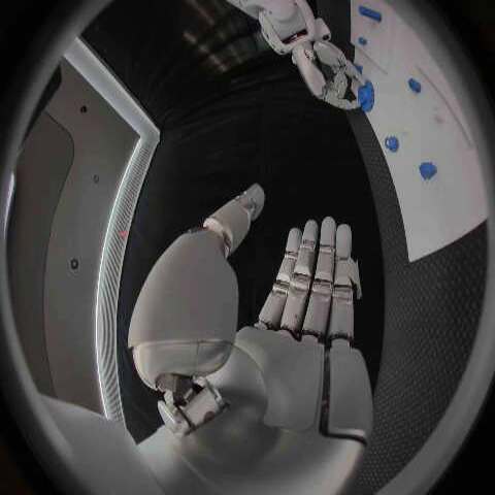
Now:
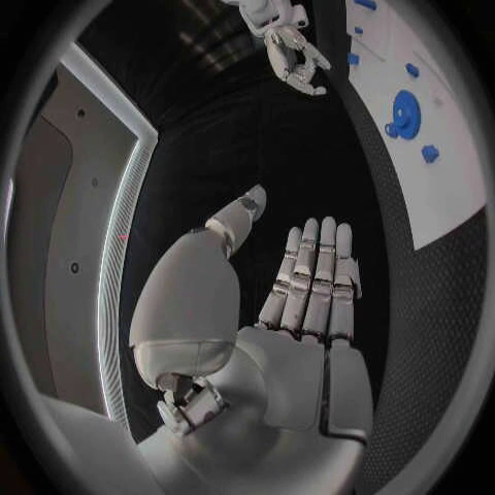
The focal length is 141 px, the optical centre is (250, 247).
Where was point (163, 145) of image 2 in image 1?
[165, 145]
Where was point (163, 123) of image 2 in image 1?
[165, 122]
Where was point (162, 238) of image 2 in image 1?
[162, 237]
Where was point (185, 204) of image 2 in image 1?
[185, 204]
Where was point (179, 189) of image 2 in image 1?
[180, 189]
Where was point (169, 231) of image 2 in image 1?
[169, 231]
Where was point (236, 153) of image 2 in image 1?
[238, 155]
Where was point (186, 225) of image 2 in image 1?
[185, 224]
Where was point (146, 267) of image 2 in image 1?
[146, 266]
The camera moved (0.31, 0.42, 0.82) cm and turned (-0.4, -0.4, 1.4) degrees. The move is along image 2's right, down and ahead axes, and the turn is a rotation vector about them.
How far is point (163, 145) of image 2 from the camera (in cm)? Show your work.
Same point in image 1: (165, 145)
Lens distortion: too large to triangulate
Depth ≈ 124.7 cm
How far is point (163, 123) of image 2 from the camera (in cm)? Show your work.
Same point in image 1: (165, 122)
Lens distortion: too large to triangulate
Depth ≈ 124.3 cm
